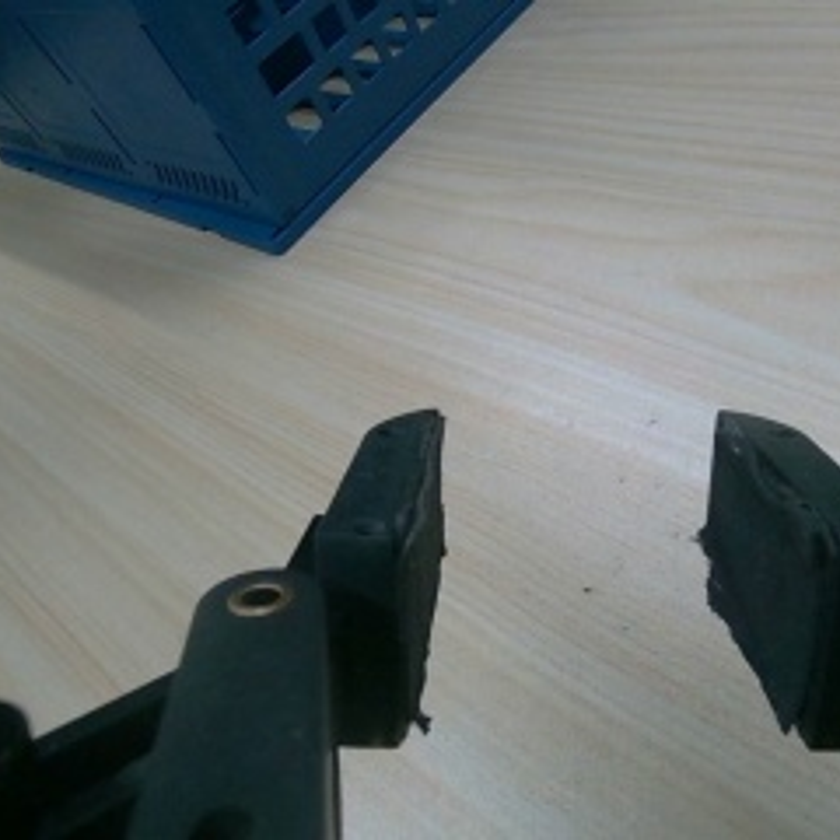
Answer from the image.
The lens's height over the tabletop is 149 millimetres.
